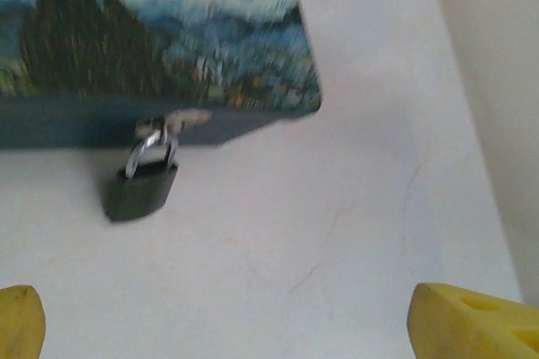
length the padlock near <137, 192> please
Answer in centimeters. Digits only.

5.1

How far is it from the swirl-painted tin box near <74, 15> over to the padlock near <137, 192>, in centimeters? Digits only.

8.7

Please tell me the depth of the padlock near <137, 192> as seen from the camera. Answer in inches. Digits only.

7.8

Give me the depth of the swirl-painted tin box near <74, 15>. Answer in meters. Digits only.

0.139

